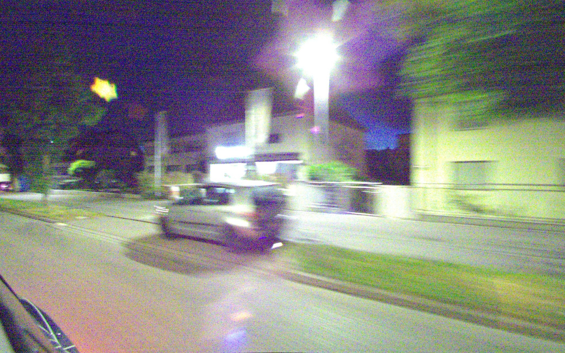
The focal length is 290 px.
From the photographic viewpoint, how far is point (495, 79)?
3256mm

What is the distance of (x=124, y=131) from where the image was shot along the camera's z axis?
53593 millimetres

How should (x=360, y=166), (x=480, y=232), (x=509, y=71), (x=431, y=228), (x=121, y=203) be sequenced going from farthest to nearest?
1. (x=360, y=166)
2. (x=121, y=203)
3. (x=431, y=228)
4. (x=480, y=232)
5. (x=509, y=71)

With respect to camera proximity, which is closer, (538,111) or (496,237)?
(496,237)

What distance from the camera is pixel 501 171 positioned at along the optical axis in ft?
43.9

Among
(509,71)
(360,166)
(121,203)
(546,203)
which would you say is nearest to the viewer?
(509,71)

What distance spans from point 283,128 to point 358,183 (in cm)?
1016

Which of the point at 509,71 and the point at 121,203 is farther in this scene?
the point at 121,203

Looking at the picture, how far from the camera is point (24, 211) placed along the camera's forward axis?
13.4 meters

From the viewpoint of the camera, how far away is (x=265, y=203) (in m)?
6.07

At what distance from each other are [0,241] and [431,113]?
17.2 m

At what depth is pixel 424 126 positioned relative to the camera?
1526cm

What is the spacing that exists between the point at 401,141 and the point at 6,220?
4575 centimetres

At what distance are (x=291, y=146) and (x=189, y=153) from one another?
16.5 m

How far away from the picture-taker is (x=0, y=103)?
13.5 meters

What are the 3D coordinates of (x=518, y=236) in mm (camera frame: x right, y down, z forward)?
(5671, 1408, 6938)

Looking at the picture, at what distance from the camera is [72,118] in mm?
13569

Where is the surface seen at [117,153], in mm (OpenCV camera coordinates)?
(-28476, -3824, 51931)

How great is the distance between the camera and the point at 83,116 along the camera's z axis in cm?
1342

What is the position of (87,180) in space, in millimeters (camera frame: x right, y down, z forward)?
(-21251, 517, 32801)

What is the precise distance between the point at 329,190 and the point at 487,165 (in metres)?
8.03

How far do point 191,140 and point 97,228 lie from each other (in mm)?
23872

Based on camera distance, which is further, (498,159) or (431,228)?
(498,159)
